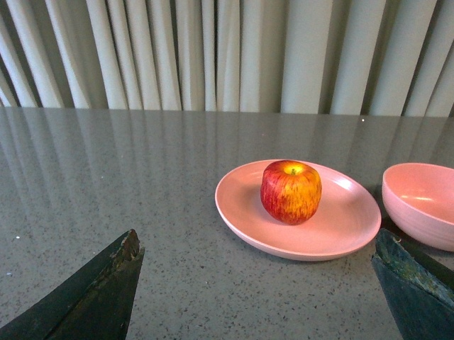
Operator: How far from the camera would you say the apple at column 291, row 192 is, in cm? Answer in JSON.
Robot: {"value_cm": 29.5}
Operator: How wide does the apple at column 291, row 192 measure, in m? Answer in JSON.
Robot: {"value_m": 0.066}
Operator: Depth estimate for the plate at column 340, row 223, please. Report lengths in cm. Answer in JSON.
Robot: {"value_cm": 33.3}
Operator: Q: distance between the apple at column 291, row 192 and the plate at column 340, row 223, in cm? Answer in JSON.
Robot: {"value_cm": 8.7}
